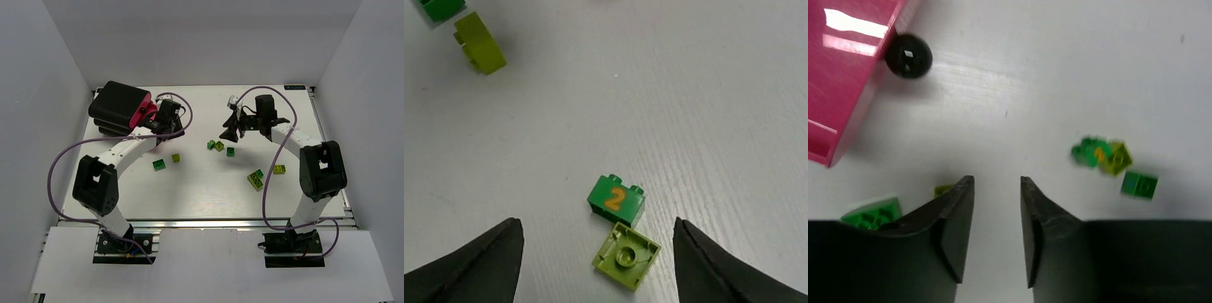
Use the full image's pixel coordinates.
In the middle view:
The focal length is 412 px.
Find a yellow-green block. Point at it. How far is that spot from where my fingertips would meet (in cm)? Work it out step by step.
Where the fingertips would meet: pixel (597, 229), depth ≈ 14.9 cm
Yellow-green block: pixel (479, 42), depth ≈ 29.7 cm
Forward = object depth - fingertip depth = 29.7 - 14.9 = 14.8 cm
Right of the fingertips ≈ -9.2 cm
Down from the fingertips ≈ -12.0 cm
Total distance = sqrt(forward^2 + right^2 + down^2) = sqrt(14.8^2 + (-9.2)^2 + (-12.0)^2) = 21.2 cm
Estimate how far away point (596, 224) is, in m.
0.282
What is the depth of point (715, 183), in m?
0.286
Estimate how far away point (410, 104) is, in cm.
31.9
